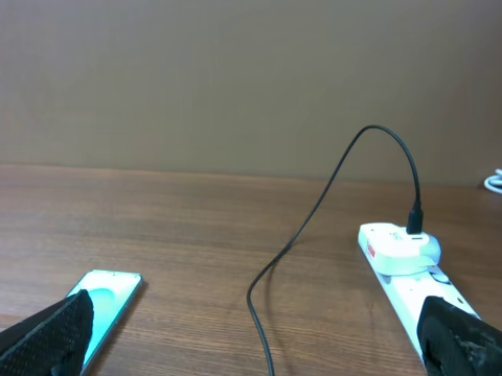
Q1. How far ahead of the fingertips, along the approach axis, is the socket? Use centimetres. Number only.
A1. 19.5

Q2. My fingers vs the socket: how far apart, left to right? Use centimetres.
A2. 15.9 to the right

